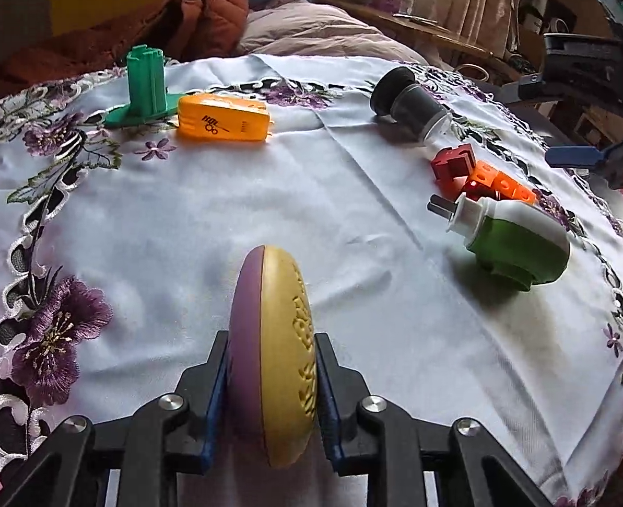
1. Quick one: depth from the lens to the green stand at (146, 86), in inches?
7.8
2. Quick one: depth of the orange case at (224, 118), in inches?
8.1
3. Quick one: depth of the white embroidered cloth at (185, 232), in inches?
6.0
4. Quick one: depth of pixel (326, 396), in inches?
3.3
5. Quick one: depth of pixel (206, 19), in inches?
17.9
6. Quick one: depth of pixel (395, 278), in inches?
6.3
